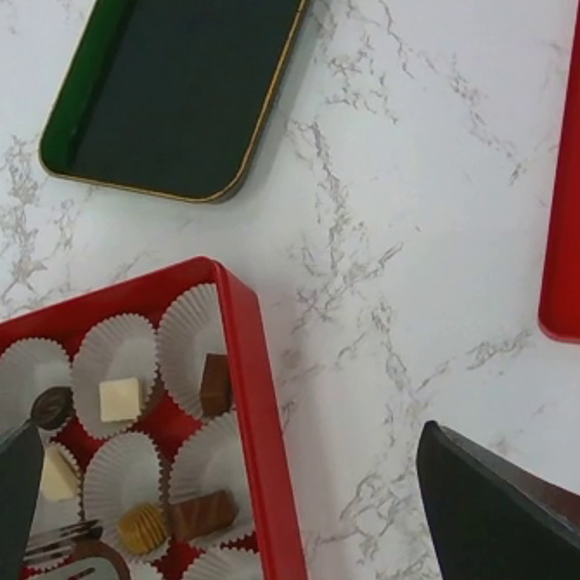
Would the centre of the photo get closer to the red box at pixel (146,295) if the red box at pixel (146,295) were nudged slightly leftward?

no

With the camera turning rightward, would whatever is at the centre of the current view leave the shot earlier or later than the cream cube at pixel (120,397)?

later

